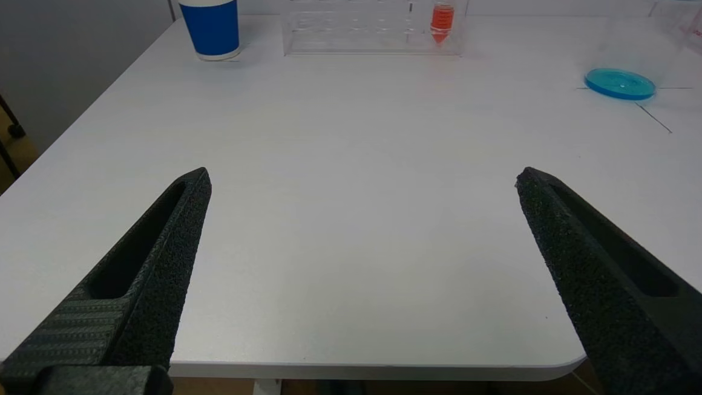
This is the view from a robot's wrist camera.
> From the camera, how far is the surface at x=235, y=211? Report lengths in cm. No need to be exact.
That's 30 cm.
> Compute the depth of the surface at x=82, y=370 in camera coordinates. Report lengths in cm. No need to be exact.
Roughly 6 cm from the viewpoint.
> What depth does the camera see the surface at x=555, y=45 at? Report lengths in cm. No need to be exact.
I'd estimate 56 cm.
